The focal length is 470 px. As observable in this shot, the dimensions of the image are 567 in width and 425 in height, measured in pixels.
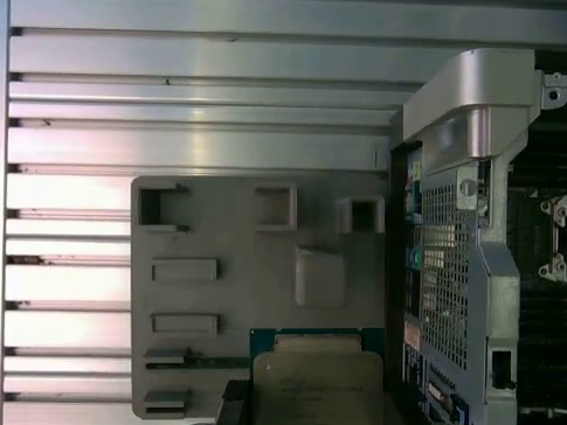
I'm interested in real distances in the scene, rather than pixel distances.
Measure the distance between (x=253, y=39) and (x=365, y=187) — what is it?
16.4 cm

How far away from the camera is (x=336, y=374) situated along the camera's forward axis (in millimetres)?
150

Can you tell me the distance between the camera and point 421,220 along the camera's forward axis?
1.153 ft

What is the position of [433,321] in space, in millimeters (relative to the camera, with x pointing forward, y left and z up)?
(318, -104, -76)

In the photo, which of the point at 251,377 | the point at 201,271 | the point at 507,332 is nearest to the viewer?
the point at 251,377

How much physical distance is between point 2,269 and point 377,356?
0.368 meters

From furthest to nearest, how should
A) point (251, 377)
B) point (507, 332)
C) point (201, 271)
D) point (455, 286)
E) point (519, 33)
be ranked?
point (519, 33) > point (201, 271) > point (455, 286) > point (507, 332) > point (251, 377)

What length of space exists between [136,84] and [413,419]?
0.367 m

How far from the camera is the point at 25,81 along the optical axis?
0.405 meters

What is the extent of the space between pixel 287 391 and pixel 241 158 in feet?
0.916

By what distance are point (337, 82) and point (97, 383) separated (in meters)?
0.336

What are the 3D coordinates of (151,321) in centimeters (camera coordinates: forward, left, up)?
(38.1, 10.9, -9.0)

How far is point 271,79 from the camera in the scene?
0.409 metres

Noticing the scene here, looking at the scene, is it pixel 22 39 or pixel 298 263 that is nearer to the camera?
pixel 298 263

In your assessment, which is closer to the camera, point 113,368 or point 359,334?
point 359,334

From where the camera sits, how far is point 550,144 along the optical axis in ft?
1.282

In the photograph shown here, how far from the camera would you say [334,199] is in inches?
15.73

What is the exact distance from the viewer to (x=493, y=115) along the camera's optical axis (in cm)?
24.2

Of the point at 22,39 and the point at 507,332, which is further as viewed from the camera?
the point at 22,39

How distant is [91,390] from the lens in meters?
0.398

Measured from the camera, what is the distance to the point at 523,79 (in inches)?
9.44

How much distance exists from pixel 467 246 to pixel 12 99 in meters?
0.388

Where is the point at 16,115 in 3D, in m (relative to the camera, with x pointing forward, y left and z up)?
(0.402, 0.231, 0.084)
